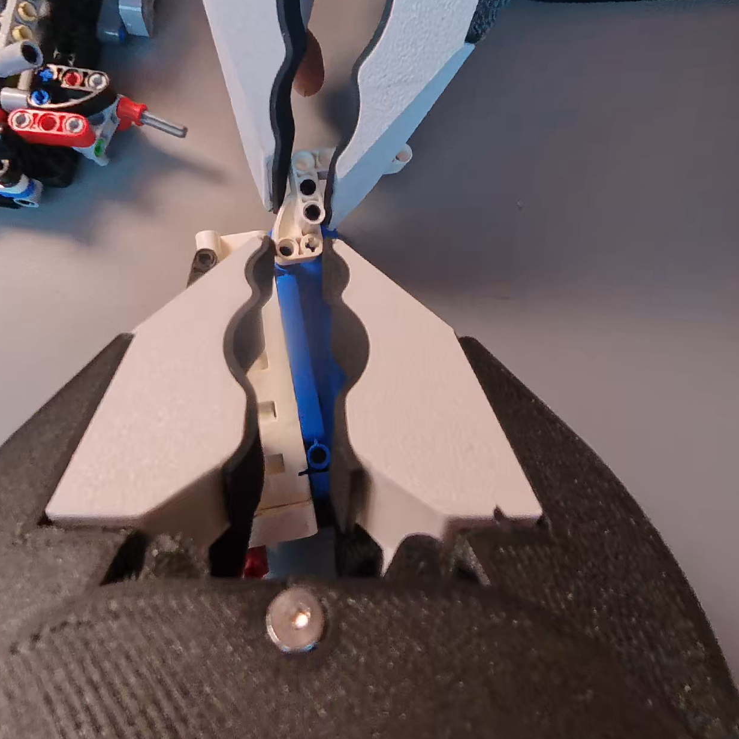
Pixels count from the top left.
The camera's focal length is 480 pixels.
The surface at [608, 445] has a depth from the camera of 186 mm.
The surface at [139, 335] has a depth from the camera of 89 mm.
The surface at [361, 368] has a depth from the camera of 99 mm.
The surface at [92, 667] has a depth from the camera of 49 mm.
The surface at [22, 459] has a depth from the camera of 67 mm.
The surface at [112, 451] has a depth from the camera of 70 mm.
